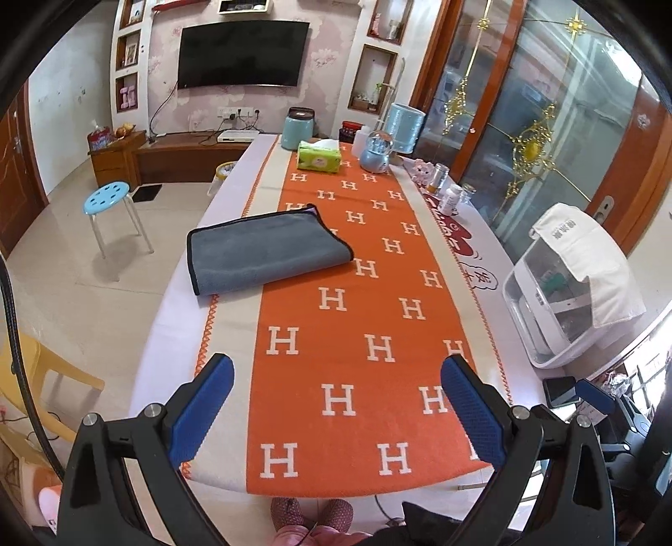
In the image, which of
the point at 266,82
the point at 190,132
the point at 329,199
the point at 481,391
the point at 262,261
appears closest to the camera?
the point at 481,391

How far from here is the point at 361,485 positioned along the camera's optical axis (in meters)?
0.253

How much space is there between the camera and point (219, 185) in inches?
62.60

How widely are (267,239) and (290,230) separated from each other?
2.18 inches

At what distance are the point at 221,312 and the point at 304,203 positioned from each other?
36.1 centimetres

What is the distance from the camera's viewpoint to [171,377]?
11.47 inches

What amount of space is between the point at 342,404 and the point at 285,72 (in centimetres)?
231.6

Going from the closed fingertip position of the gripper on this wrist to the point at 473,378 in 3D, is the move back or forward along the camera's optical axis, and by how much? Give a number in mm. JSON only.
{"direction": "back", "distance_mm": 42}

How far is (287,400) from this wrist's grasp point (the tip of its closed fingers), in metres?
0.227

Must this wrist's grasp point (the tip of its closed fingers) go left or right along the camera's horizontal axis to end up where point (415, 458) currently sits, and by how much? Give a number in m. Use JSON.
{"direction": "right", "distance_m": 0.112}

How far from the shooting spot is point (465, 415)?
0.085m

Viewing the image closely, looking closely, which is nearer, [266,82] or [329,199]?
[329,199]

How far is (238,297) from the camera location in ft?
1.325

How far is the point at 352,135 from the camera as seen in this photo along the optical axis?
1779mm

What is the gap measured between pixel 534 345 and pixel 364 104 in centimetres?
221.5

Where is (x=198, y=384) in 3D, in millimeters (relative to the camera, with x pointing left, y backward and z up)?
(52, -83, -38)

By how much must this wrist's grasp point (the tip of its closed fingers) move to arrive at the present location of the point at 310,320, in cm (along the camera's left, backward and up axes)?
(3.8, -27.5, -2.2)

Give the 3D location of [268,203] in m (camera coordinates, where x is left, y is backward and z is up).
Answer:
(0.161, -0.596, 0.199)

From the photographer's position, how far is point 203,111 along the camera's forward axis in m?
1.751

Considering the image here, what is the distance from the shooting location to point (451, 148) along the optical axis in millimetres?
1126

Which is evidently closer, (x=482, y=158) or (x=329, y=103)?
(x=482, y=158)

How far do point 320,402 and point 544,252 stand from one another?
54.9 cm

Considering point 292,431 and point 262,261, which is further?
point 262,261

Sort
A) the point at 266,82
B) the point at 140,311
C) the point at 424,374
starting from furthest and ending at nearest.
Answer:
the point at 266,82
the point at 140,311
the point at 424,374

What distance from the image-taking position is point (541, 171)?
0.587 m

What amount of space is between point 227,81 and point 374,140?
1786mm

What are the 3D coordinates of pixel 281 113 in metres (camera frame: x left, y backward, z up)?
(0.470, -1.900, 1.526)
